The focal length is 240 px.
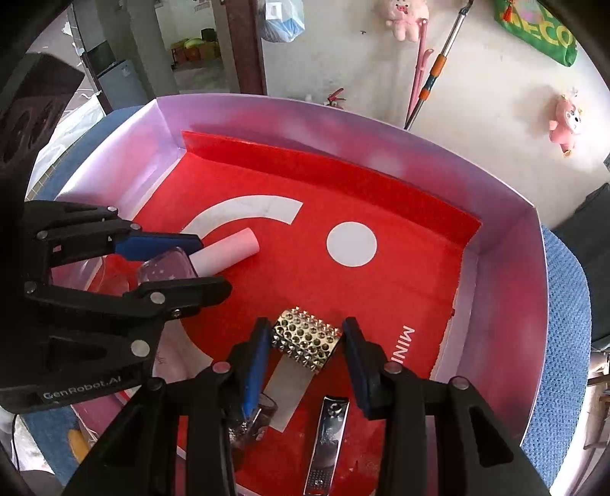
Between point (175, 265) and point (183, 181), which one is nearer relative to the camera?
point (175, 265)

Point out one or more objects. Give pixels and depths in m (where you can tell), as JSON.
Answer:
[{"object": "nail clipper", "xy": [324, 438], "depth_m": 0.092}, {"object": "small glittery jar", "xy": [248, 424]}, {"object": "leaning mop handle", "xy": [438, 64]}, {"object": "studded gold cuff", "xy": [305, 345], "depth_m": 0.100}]

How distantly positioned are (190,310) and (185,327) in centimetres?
3.7

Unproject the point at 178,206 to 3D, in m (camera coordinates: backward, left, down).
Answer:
(-0.165, 0.102, -0.047)

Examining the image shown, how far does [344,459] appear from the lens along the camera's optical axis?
9.2 centimetres

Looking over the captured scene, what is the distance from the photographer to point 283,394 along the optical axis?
0.111 m

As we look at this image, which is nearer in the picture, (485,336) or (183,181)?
(485,336)

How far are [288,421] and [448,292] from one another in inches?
4.72

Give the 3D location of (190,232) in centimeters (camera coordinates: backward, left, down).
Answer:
(-15.4, 8.3, -2.3)

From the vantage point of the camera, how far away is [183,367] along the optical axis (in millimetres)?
110

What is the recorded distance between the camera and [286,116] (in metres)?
0.125

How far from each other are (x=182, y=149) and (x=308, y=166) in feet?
0.471

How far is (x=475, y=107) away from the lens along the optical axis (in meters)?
0.575

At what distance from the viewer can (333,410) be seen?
3.78 inches

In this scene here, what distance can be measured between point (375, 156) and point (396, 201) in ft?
0.109

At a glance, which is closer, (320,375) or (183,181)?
(320,375)

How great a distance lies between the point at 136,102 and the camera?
1.227 meters

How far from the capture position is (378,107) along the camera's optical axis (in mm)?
851
